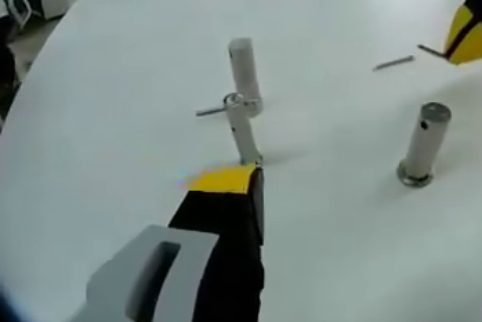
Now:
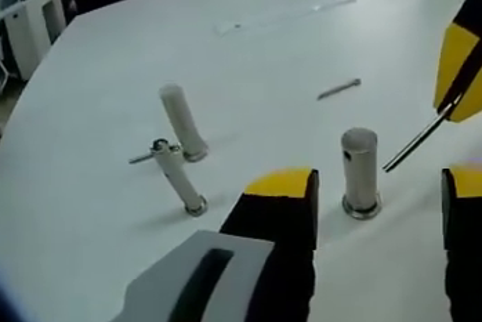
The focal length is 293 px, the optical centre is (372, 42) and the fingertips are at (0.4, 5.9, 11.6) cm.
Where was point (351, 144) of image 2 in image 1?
[430, 115]
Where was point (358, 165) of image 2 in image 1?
[429, 135]
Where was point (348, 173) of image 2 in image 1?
[415, 141]
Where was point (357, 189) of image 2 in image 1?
[418, 158]
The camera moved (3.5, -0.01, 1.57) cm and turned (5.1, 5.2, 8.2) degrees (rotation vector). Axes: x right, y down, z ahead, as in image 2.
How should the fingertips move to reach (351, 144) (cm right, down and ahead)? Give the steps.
In image 1: (430, 115)
Lens distortion: small
Without the rotation = (430, 115) rotated by (-5.1, -5.2, -8.2) degrees = (416, 135)
Parallax in x = 416 - 351 = 65 px
Pixels from centre = 416 - 372 = 44 px
Depth = (focal length * move right - pixels from centre * move ahead) / parallax = (293 * 3.5 - 44 * 1.57) / 65 = (1025.5 - 69.08) / 65 = 956.42 / 65 = 14.7 cm
Right of the camera: about -1.1 cm
Down from the camera: about 5.4 cm
From the fingertips = (right, down, depth) - fingertips = (-1.1, 5.4, 14.7) - (0.4, 5.9, 11.6) = (-1.5, -0.5, 3.1) cm
Between the fingers? no
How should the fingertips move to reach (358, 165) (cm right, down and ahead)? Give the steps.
In image 1: (429, 135)
Lens distortion: too large to triangulate
Depth by eye: about 14.7 cm
Right of the camera: about -0.8 cm
Down from the camera: about 6.5 cm
From the fingertips = (right, down, depth) - fingertips = (-0.8, 6.5, 14.7) - (0.4, 5.9, 11.6) = (-1.2, 0.6, 3.1) cm
Between the fingers? no
